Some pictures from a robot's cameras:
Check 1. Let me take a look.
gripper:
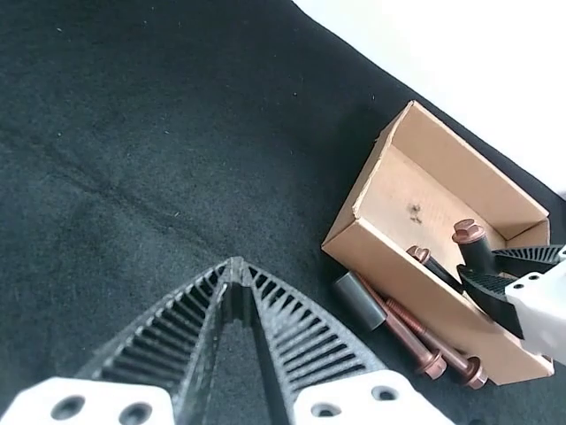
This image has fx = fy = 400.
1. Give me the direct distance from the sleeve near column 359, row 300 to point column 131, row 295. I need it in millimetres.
124 millimetres.
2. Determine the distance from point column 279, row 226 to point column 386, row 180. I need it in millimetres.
115 millimetres.
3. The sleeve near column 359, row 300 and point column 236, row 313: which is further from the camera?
The sleeve near column 359, row 300.
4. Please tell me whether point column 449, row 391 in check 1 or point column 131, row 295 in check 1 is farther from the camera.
Point column 449, row 391 in check 1.
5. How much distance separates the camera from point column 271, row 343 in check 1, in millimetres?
91 millimetres.
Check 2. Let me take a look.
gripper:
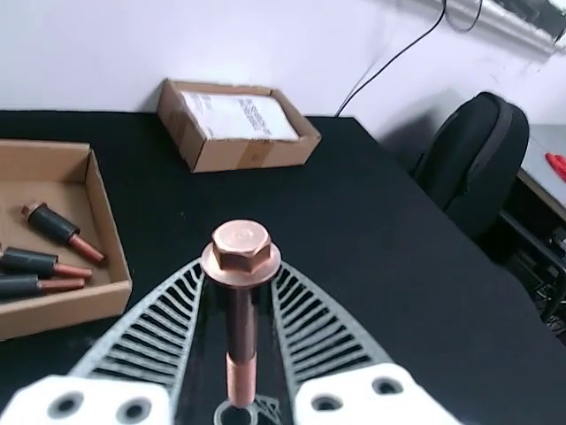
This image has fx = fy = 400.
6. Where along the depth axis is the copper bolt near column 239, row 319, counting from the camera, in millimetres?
121 millimetres.
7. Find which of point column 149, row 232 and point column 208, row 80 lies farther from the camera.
Point column 208, row 80.
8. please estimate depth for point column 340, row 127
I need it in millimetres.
841 millimetres.
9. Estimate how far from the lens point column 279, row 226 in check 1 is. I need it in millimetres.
233 millimetres.
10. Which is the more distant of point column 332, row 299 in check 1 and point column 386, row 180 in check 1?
Point column 386, row 180 in check 1.
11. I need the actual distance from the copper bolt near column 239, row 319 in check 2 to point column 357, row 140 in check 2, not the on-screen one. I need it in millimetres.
755 millimetres.
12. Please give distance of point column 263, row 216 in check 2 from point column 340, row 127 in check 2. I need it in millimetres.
397 millimetres.
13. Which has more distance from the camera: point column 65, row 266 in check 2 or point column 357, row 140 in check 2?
Point column 357, row 140 in check 2.
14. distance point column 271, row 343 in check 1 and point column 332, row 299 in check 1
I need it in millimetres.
142 millimetres.
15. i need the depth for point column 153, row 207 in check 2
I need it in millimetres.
448 millimetres.
